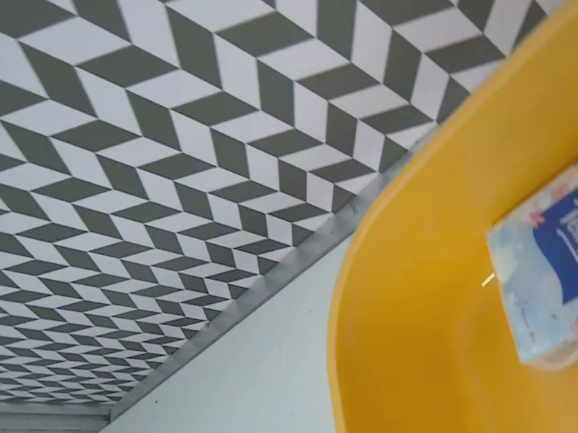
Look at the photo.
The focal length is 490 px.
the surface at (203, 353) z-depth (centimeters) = 42
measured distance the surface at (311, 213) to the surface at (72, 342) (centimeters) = 28
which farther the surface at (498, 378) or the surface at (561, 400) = surface at (498, 378)
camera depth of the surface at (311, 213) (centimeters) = 30
